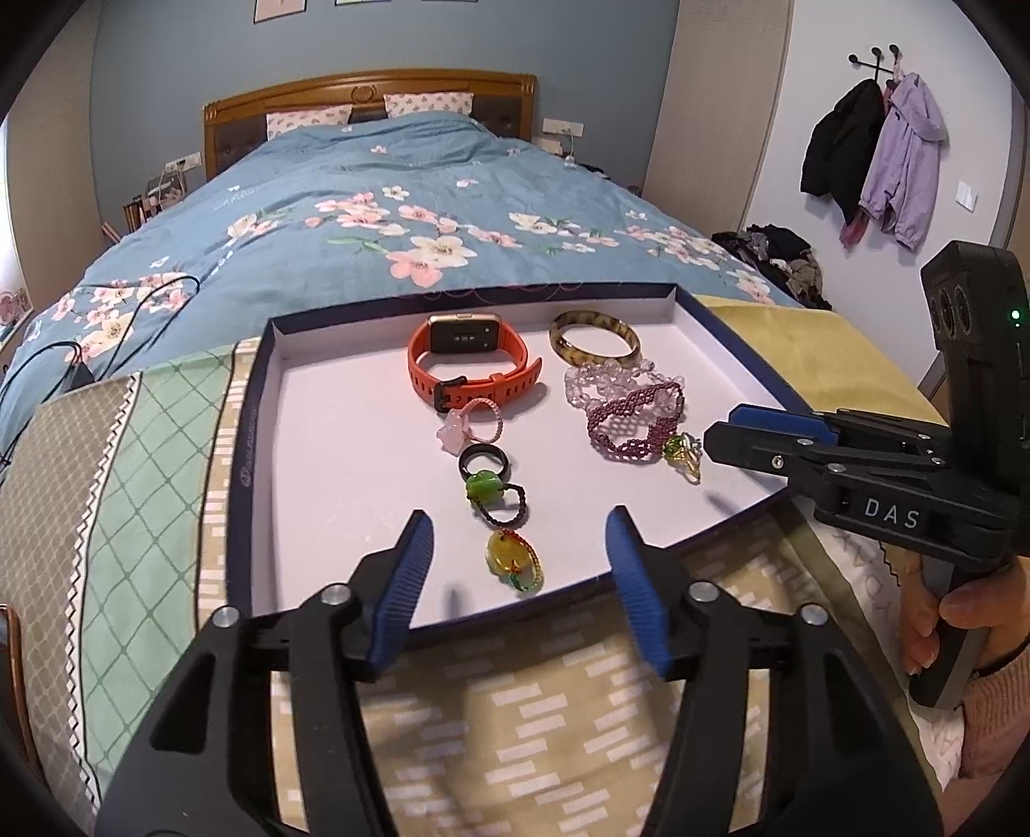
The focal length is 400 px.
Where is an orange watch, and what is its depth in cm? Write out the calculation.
Pixel: (445, 332)
Endpoints: (408, 368), (528, 351)
Size in the image = sqrt((528 - 408)**2 + (368 - 351)**2) = 121 px
Real size ~ 6.8 cm
Distance from the camera = focal length * real size / size in the image = 400 * 6.8 / 121 = 22.5 cm
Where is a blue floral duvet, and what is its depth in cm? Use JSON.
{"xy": [420, 201], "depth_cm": 72.2}
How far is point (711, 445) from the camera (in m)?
0.164
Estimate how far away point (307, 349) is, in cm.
21.5
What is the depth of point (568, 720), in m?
0.106
